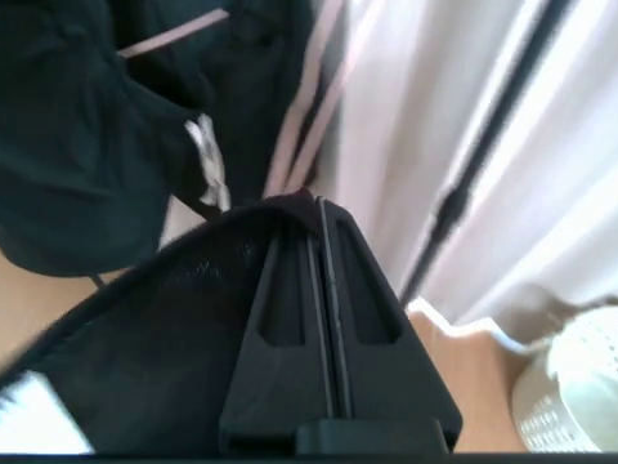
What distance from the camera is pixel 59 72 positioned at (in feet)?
1.24

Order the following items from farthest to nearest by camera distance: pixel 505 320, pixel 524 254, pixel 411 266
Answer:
pixel 505 320
pixel 411 266
pixel 524 254

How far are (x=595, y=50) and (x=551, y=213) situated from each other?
0.29m

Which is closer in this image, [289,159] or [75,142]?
[75,142]

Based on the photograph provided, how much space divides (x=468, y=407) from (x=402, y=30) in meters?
1.01

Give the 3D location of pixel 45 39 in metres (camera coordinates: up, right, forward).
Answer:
(0.173, -0.236, 0.358)

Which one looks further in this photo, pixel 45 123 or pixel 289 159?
pixel 289 159

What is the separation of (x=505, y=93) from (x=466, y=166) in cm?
9.8

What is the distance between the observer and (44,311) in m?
1.28

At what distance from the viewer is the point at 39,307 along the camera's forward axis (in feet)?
4.20

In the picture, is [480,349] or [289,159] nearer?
[289,159]

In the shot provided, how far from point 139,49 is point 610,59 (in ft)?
1.95

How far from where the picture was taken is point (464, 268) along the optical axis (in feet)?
3.51

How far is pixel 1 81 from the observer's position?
0.37 metres

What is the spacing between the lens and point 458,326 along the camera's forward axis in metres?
1.27

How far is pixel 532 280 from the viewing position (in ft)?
3.30

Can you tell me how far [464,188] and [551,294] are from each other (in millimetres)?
704

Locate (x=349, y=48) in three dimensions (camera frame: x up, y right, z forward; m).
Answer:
(0.253, 0.055, 0.580)

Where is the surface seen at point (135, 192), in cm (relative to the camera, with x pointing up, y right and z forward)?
(4.6, -20.2, 47.6)

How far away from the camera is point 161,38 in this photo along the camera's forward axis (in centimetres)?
43.3

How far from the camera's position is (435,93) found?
659 millimetres

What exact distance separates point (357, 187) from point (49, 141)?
1.883 feet

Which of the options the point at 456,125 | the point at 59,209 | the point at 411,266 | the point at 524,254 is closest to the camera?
the point at 59,209
